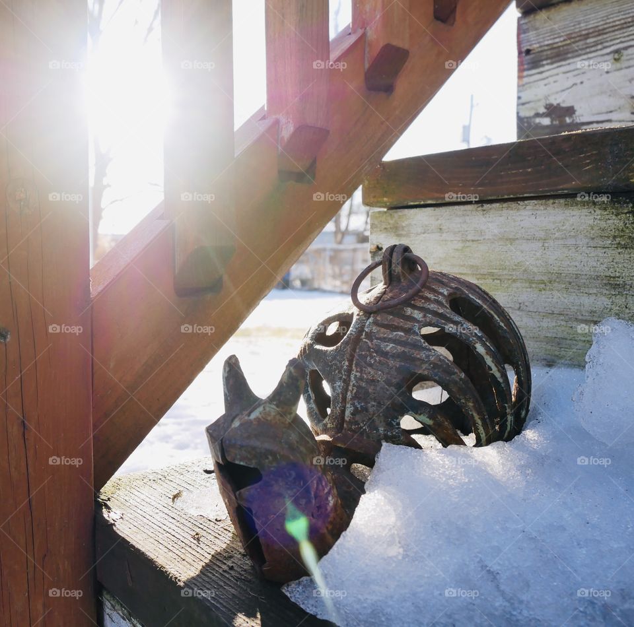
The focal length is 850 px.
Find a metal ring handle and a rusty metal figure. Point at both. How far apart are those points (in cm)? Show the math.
Metal ring handle: pixel (393, 300), depth ≈ 56.2 cm
Rusty metal figure: pixel (362, 405), depth ≈ 55.6 cm
Offset across the image ≈ 7.2 cm
Depth offset = 56.2 - 55.6 = 0.6 cm
Distance = sqrt(offset across the image^2 + depth offset^2) = sqrt(7.2^2 + 0.6^2) = 7.2 cm
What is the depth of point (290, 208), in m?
0.62
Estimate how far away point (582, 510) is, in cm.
53.2
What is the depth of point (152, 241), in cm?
58.6
